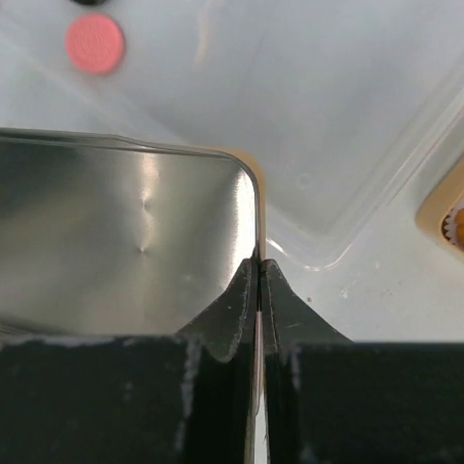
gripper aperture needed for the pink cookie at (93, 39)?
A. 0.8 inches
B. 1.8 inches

B. 1.8 inches

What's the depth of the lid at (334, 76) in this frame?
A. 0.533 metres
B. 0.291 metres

B. 0.291 metres

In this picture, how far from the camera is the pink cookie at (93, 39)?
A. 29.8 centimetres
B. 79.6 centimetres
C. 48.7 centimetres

A. 29.8 centimetres

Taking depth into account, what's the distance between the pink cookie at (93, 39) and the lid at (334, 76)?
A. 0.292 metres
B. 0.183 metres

B. 0.183 metres

